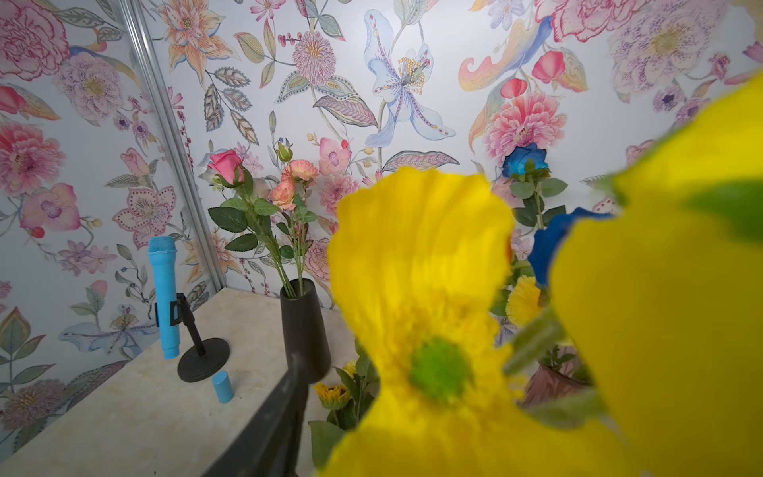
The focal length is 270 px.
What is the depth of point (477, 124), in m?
0.516
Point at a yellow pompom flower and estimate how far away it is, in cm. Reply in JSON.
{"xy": [525, 292], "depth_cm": 30.2}
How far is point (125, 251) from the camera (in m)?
0.690
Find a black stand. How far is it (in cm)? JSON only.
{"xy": [205, 358], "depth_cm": 65.3}
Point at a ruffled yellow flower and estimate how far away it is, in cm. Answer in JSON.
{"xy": [335, 396], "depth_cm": 50.8}
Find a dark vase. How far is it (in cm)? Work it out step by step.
Pixel: (306, 342)
Edges: (283, 335), (324, 327)
Span in pixels = sqrt((324 - 283)^2 + (335 - 327)^2) = 42 px
Real span ≈ 8.4 cm
Depth = focal length * real span / span in pixels = 270 * 8.4 / 42 = 54.0 cm
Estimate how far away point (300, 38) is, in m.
0.564
